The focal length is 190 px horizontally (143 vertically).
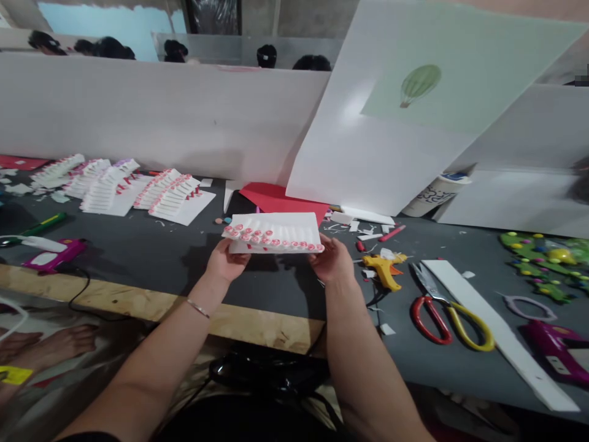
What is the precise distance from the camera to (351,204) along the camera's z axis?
66.3cm

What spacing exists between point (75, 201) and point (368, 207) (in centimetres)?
93.3

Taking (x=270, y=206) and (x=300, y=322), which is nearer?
(x=300, y=322)

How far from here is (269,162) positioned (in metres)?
0.647

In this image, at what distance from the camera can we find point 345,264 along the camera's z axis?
0.396m

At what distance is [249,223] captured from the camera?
35.7 centimetres

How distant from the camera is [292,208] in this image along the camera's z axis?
619 millimetres

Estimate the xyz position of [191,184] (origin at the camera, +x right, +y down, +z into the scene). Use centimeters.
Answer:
(-31.1, -14.8, 54.0)

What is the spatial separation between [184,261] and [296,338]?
304mm

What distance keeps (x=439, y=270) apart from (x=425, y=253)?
6.2 centimetres

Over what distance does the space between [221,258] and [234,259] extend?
0.049 meters

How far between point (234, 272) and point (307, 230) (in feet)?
0.615

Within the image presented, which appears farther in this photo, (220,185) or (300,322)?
(220,185)

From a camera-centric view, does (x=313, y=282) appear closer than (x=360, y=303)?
No

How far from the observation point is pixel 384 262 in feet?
1.640

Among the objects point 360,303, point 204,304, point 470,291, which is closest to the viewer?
point 204,304

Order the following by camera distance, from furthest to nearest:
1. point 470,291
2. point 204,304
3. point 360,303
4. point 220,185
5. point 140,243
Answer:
point 220,185 → point 470,291 → point 140,243 → point 360,303 → point 204,304

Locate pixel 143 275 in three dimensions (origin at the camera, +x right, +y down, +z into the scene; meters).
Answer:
(-0.330, 0.158, 0.362)

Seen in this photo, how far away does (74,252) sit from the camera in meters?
0.353

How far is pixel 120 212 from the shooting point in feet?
1.570

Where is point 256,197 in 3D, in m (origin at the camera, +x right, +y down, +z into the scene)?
(-0.126, -0.105, 0.628)

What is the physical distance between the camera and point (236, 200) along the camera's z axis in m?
0.605

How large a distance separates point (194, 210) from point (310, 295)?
1.435ft
